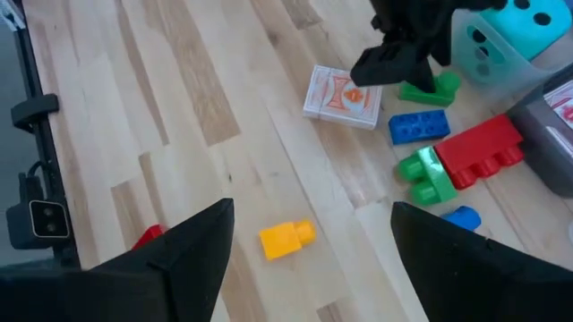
If this picture were rotated 90 degrees clockwise, which of the green brick near (x=421, y=168) or the teal die near (x=532, y=22) would be further left?

the green brick

Of the green brick near (x=421, y=168) or the teal die near (x=532, y=22), which one would someone be wrong to call the one on the right in this photo?

the green brick

True or false: from the camera, it is false that the green brick near (x=421, y=168) is right of the teal die near (x=532, y=22)?

true

Trimming the picture strip by strip from its top, does the green brick near (x=421, y=168) survive longer than the teal die near (x=532, y=22)?

yes

